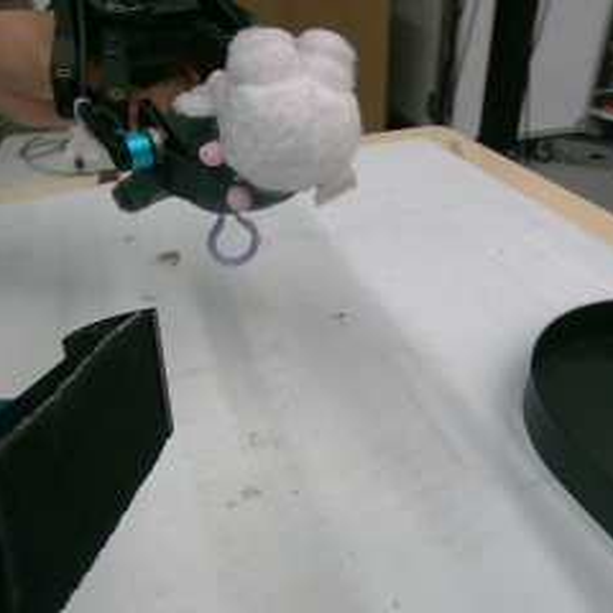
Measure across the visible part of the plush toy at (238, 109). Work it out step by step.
Real span ≈ 6.2 cm
Opposite edges: (238, 34), (238, 210)
Span in the image = 210 − 34 = 176 px
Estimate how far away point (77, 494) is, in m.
0.067
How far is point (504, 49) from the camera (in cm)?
134.1
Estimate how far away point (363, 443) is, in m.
0.286
